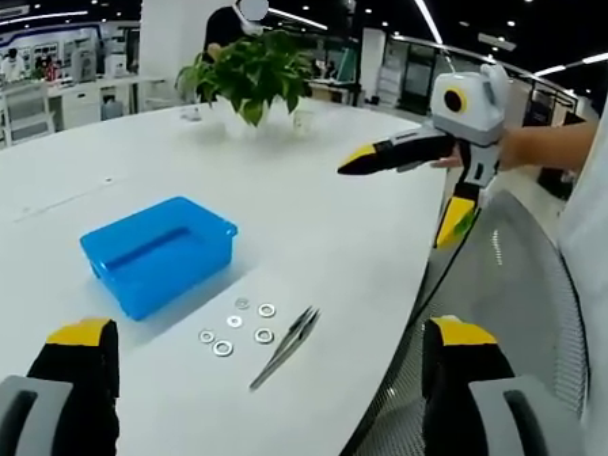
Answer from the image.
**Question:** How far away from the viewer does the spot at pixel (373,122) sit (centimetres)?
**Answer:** 141 centimetres

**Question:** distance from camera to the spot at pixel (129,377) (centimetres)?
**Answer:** 20 centimetres

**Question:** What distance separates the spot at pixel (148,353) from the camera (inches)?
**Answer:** 9 inches

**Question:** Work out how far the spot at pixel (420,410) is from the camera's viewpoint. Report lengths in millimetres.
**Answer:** 218 millimetres

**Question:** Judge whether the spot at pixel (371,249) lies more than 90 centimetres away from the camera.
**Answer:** no

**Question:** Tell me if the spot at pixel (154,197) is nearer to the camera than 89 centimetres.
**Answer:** yes

